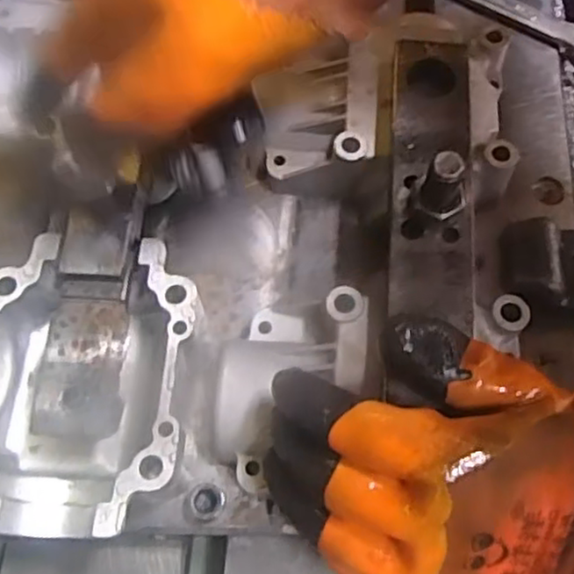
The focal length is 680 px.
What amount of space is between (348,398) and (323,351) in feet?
0.203

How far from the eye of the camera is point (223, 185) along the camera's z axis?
0.395 m

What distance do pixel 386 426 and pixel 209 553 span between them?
6.01 inches

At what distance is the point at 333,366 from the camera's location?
0.314m

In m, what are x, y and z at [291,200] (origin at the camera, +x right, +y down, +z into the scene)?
(0.004, -0.050, 0.394)

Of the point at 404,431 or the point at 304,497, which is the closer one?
the point at 404,431

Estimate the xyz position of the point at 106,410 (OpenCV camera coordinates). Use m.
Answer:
(-0.079, 0.054, 0.310)

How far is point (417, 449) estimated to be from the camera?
0.790 feet

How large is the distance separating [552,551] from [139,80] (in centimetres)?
23.0

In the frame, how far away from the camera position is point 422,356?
25.9 cm

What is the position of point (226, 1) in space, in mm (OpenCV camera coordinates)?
(-21, -99, 241)

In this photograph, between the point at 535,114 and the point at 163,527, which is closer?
the point at 163,527

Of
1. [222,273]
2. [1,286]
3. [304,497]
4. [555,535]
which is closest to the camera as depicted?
[555,535]

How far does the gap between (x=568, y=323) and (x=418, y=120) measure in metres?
0.151

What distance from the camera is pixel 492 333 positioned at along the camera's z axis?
32.5 cm

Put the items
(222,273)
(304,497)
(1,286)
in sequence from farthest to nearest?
1. (222,273)
2. (1,286)
3. (304,497)

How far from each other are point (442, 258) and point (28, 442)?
0.215m

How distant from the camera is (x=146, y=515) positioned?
34.2cm

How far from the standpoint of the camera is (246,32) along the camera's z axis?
0.245 m

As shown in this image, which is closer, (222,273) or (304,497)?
(304,497)

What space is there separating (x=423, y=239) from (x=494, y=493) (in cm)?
12.4

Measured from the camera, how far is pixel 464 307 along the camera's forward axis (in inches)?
11.88

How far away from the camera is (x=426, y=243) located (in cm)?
31.4
